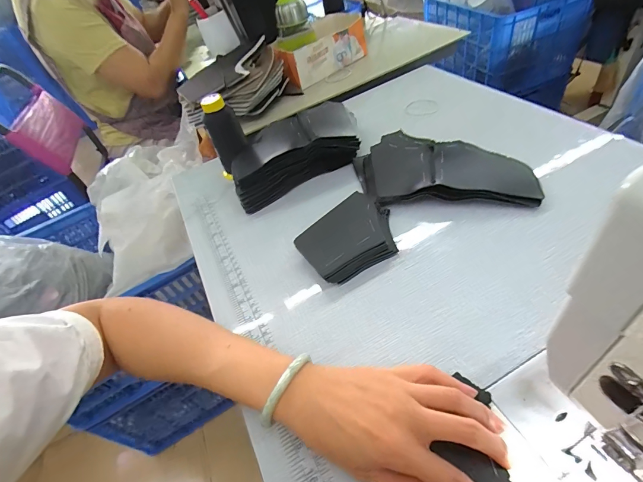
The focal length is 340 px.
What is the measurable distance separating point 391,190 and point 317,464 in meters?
0.29

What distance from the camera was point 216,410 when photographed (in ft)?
3.22

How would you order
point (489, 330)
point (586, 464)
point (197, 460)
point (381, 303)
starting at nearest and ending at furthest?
point (586, 464) < point (489, 330) < point (381, 303) < point (197, 460)

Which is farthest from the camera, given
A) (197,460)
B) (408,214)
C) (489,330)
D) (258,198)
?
(197,460)

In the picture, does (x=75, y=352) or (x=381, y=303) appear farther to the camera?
(x=381, y=303)

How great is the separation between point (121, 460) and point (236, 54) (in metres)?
1.34

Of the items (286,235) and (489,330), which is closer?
(489,330)

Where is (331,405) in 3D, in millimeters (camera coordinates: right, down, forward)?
(7, 113, 232)

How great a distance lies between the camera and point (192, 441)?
1.24 metres

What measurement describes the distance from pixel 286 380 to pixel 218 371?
0.194 ft

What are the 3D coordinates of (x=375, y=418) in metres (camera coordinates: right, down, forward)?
(0.036, 0.117, 0.222)

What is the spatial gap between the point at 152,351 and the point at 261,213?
0.23 m

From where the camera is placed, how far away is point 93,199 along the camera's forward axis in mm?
866

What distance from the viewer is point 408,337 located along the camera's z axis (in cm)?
31.1

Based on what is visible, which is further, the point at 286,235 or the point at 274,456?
the point at 286,235

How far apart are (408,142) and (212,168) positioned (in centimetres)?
35.1

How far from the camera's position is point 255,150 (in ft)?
1.53

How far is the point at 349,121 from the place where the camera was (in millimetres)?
500

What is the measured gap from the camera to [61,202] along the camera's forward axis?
147.0 cm

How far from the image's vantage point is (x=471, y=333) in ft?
0.99

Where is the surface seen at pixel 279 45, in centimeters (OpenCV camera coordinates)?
(-8.1, -37.4, 64.3)

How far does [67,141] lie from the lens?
1024mm

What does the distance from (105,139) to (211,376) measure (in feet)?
3.65
